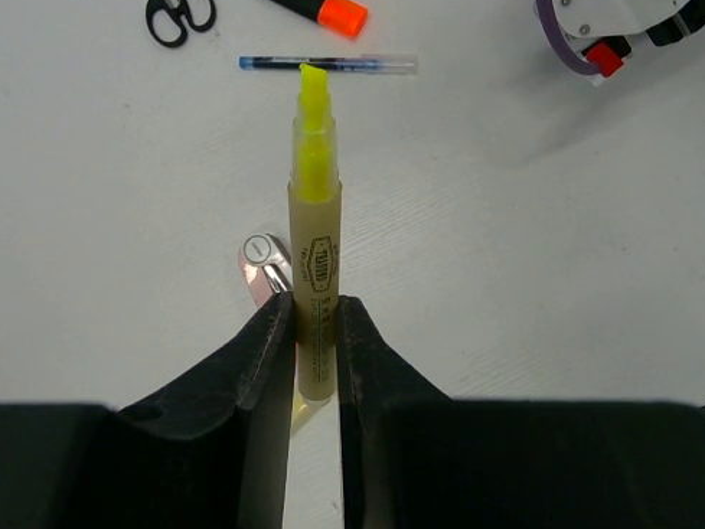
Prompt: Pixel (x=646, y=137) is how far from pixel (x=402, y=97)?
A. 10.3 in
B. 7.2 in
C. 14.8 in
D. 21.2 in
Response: B

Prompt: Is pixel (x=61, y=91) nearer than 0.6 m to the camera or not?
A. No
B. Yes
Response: B

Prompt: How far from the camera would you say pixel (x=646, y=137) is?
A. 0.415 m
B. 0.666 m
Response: A

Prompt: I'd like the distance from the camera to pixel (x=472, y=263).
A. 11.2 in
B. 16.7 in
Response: B

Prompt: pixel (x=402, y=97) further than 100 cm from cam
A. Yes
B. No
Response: B

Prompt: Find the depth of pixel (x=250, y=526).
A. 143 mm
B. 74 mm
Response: B

